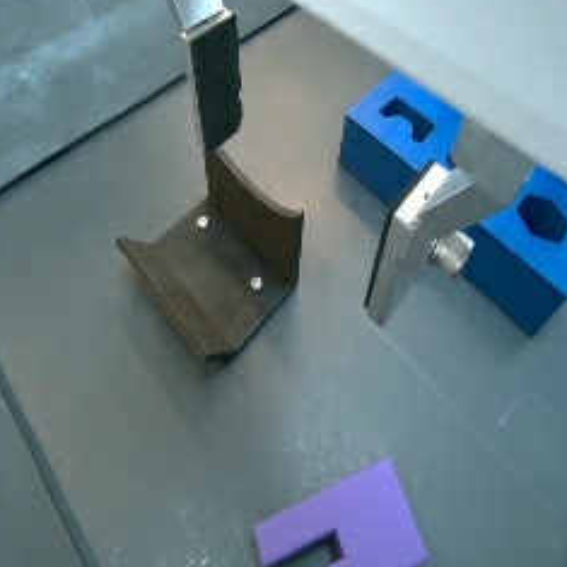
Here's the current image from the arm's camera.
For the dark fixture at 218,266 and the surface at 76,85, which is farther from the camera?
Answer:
The surface at 76,85
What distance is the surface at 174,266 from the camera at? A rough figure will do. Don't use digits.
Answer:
Thirty-four centimetres
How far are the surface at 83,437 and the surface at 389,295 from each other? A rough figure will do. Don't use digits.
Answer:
Twenty-six centimetres
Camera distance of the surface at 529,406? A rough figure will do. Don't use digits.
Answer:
Thirty-one centimetres
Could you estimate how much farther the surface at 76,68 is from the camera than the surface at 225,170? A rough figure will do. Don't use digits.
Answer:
Eight centimetres
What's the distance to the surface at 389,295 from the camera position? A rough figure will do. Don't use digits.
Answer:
Thirteen centimetres
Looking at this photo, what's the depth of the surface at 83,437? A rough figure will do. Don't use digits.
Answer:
Twenty-eight centimetres
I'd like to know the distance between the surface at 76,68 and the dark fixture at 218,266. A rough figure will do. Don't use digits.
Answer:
Twenty-five centimetres
